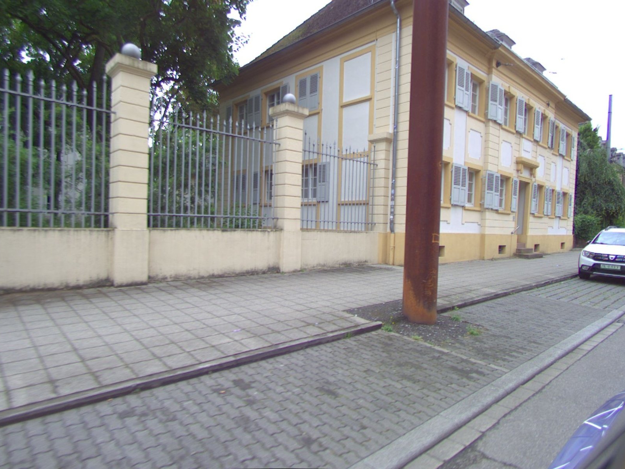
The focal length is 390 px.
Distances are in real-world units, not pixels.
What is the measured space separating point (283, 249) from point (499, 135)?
1074cm

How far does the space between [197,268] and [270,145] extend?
10.7 feet

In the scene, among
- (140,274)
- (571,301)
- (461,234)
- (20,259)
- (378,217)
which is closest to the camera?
(20,259)

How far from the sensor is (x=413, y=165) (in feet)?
19.4

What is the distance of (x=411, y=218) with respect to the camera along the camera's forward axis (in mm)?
5939

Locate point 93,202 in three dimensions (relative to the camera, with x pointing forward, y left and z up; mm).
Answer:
(7627, 4488, 624)

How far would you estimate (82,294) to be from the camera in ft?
19.0

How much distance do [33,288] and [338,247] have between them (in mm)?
6970

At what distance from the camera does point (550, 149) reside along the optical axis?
19431mm

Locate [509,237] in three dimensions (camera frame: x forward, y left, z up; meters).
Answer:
(16.30, -7.93, -0.13)

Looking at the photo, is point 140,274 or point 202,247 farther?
point 202,247

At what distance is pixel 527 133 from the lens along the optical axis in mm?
17798

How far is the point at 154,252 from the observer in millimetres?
7008

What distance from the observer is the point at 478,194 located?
14.9 meters

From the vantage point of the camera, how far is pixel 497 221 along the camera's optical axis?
15.5 meters

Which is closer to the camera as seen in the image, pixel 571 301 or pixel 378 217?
pixel 571 301

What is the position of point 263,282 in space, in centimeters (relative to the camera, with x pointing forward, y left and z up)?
(768, 99, -93)

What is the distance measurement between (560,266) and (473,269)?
434cm

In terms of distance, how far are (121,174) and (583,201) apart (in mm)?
31438

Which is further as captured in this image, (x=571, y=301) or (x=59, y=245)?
(x=571, y=301)

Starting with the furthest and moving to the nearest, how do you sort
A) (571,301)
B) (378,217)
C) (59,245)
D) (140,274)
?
(378,217) > (571,301) > (140,274) > (59,245)

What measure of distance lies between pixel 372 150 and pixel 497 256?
7140 millimetres

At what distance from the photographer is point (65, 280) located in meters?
5.97
